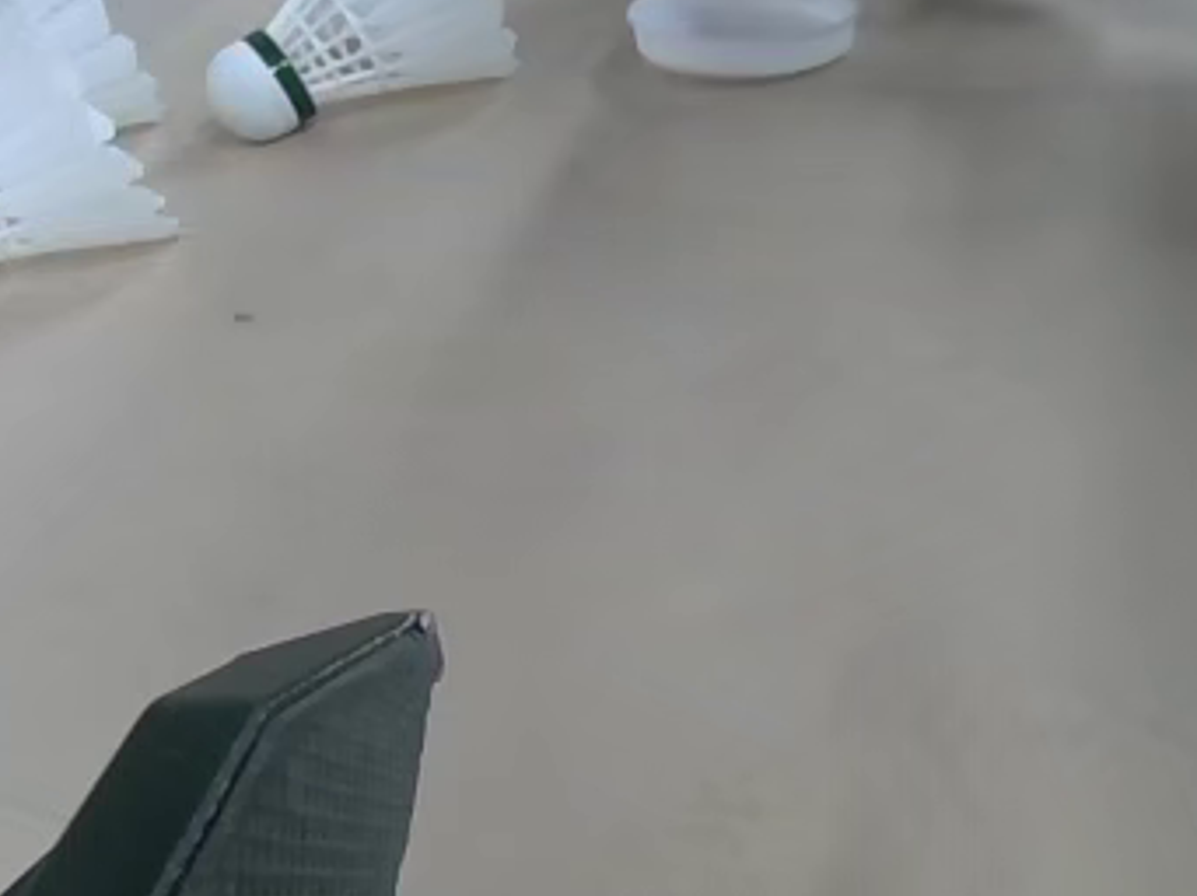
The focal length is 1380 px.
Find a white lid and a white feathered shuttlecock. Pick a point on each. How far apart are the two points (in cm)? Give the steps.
White lid: at (736, 22), depth: about 42.2 cm
White feathered shuttlecock: at (393, 12), depth: about 37.5 cm
Gap in the image plane: about 9.4 cm
Depth gap = 42.2 - 37.5 = 4.7 cm
Total distance = sqrt(gap in the image plane^2 + depth gap^2) = sqrt(9.4^2 + 4.7^2) = 10.5 cm
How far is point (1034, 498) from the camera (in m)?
0.244
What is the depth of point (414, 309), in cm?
30.2
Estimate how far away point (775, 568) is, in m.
0.232
